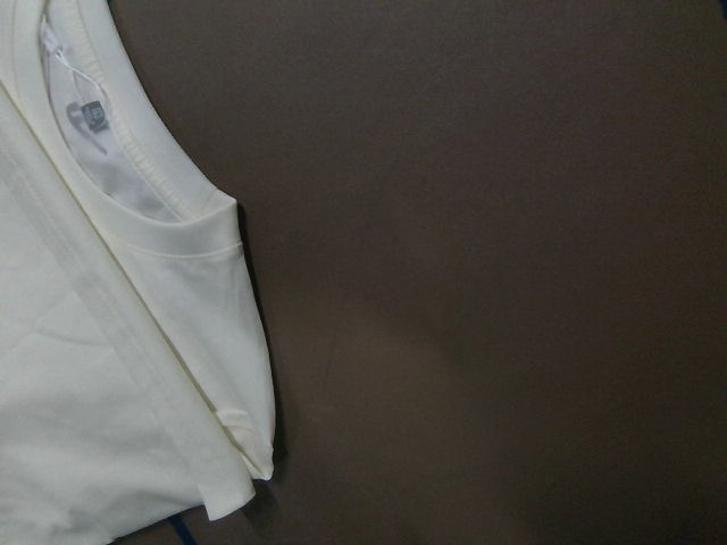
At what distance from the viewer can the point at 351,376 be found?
282 millimetres

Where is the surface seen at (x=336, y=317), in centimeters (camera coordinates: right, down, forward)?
(-1.5, 2.5, 27.7)

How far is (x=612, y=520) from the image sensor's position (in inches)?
10.13

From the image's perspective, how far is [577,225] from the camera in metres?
0.235

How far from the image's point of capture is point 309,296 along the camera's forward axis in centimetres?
27.9

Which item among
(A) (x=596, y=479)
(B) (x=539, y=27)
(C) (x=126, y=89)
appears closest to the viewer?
(B) (x=539, y=27)

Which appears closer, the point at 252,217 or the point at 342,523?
the point at 252,217

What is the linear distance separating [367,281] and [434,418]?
8.0cm

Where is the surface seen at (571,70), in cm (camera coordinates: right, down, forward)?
(8.8, -8.5, 22.3)

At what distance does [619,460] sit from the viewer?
0.251 metres

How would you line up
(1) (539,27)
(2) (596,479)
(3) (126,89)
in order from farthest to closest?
(3) (126,89)
(2) (596,479)
(1) (539,27)

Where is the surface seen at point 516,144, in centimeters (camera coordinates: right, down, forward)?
(6.8, -5.7, 23.5)

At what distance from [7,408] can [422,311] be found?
295 millimetres

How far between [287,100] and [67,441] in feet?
0.871

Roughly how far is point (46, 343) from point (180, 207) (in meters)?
0.141

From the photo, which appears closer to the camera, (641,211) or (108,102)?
(641,211)

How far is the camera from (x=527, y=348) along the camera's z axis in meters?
0.252

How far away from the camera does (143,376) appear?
0.319 m

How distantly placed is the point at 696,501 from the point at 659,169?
0.155 m

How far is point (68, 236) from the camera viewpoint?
313 millimetres

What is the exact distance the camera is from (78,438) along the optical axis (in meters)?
0.342

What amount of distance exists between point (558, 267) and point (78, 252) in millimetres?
270

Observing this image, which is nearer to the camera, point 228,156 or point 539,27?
point 539,27
